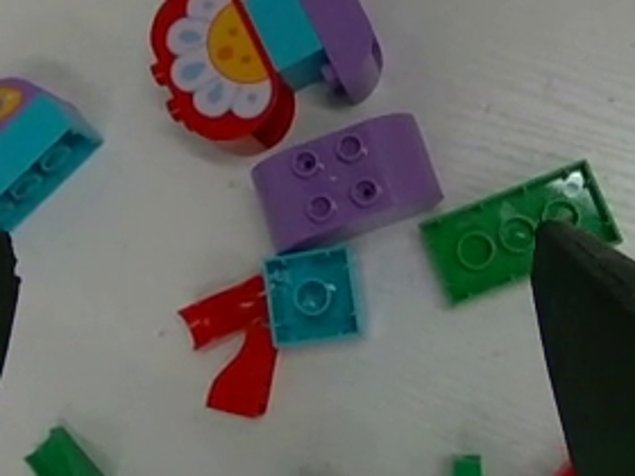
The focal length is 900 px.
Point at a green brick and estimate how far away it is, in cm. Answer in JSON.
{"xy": [484, 241], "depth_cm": 31.9}
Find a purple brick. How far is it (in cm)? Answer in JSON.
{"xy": [341, 184], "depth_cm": 30.4}
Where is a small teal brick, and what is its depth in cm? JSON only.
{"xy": [286, 32], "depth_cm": 32.7}
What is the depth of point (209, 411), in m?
0.335
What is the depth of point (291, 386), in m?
0.331
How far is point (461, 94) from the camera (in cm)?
34.2
